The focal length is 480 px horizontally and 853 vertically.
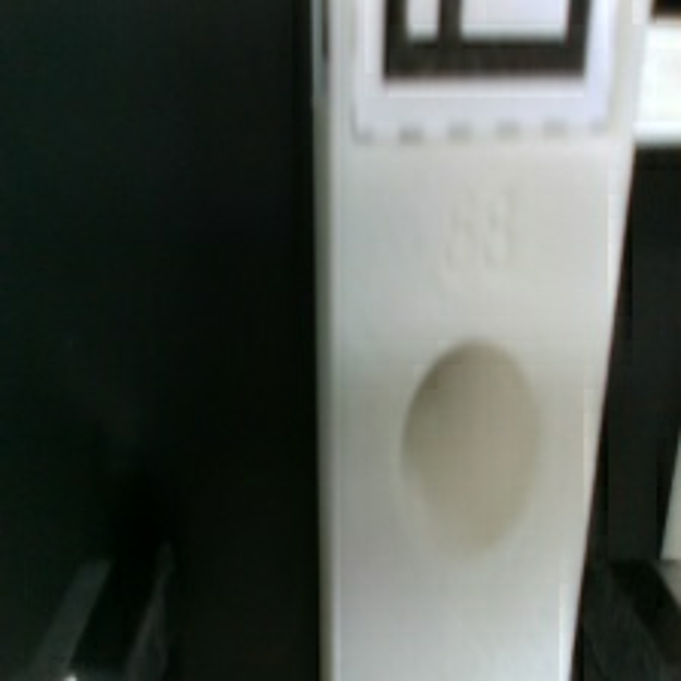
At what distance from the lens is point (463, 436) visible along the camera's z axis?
5.6 cm

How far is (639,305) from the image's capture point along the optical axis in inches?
3.41

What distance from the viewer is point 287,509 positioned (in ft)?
0.28

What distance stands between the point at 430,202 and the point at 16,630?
83mm

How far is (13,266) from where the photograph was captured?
0.07m

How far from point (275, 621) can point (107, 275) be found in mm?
45

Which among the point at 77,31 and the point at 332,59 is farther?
the point at 77,31

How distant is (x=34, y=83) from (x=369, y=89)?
0.05 m

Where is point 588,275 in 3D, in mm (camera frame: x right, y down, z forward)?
(25, -4, 50)

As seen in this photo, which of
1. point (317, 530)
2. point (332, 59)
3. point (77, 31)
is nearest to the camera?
point (332, 59)

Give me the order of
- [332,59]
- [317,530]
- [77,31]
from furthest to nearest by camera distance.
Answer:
1. [317,530]
2. [77,31]
3. [332,59]

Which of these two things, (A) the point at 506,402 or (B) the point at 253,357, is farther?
(B) the point at 253,357

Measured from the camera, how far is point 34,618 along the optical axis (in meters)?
0.08

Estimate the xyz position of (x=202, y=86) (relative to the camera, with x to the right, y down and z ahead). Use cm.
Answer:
(-2.1, -2.0, 6.9)

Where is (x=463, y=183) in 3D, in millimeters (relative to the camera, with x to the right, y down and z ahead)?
(12, -8, 47)

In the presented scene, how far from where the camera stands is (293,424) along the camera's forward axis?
82 millimetres

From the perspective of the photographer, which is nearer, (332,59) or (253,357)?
(332,59)

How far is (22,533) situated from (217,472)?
0.105 feet

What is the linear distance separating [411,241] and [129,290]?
48mm

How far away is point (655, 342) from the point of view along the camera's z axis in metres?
0.09

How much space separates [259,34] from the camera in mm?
69

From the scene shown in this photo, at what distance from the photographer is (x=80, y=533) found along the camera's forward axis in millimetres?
81
